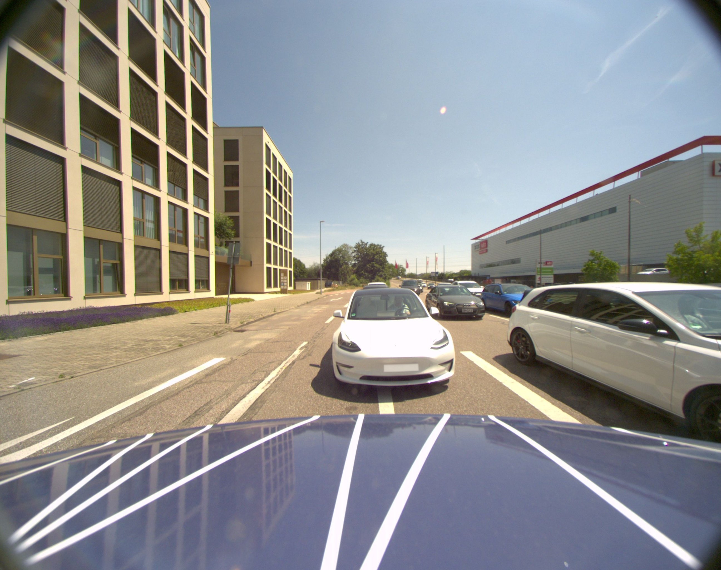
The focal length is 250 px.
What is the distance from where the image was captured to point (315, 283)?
6077 centimetres

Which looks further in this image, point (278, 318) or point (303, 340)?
point (278, 318)

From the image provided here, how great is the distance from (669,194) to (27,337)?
94177 mm

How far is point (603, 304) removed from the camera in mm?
3164

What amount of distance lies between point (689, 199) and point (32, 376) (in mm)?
90172

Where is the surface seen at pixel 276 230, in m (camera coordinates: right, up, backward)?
(-13.59, 9.00, -40.04)

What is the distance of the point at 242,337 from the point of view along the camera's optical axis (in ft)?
29.4

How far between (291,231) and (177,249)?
29.9 m

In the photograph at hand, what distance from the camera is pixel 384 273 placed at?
259 feet

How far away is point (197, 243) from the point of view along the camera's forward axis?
23.2m

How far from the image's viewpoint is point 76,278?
1224cm

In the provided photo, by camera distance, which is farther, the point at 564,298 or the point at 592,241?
the point at 592,241

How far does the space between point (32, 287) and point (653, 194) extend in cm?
9818

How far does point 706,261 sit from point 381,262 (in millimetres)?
58820

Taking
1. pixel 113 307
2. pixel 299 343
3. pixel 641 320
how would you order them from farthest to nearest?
1. pixel 113 307
2. pixel 299 343
3. pixel 641 320

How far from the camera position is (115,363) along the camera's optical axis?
236 inches

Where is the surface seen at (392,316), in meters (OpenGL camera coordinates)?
(0.68, -0.64, -5.65)

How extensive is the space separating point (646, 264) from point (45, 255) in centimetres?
9646

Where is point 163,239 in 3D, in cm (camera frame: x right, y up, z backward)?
(-1370, 336, -1753)

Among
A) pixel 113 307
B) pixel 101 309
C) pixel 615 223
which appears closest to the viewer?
pixel 101 309

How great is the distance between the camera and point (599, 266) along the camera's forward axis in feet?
119

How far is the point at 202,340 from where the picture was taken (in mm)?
8561

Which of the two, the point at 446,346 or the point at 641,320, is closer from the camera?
the point at 641,320
